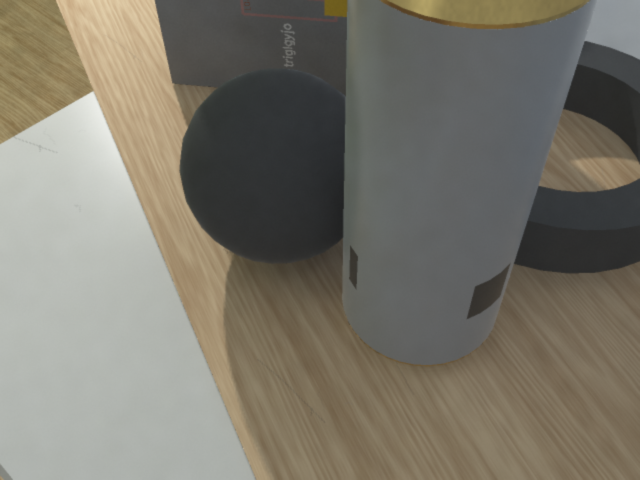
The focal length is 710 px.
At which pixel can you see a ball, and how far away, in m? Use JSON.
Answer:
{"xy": [268, 165], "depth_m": 0.213}

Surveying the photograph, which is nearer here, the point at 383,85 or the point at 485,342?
the point at 383,85

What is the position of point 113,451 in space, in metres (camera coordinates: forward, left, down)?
(0.218, 0.063, 0.065)

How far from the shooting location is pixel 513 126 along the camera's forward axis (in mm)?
153

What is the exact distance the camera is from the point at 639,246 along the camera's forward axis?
0.251 metres

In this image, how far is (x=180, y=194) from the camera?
285 mm

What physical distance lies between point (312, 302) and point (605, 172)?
0.441 ft

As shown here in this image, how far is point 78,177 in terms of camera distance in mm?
294

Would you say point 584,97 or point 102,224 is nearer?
point 102,224

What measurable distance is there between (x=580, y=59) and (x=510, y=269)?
0.437ft

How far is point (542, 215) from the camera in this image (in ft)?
0.798

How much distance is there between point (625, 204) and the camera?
0.246 m

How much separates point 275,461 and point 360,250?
0.069 metres

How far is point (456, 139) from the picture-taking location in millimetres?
154

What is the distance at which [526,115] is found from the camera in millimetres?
152

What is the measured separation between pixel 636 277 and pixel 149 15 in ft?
0.864

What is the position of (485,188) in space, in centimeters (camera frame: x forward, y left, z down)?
(16.7, -3.9, -1.2)

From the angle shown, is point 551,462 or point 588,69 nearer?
point 551,462
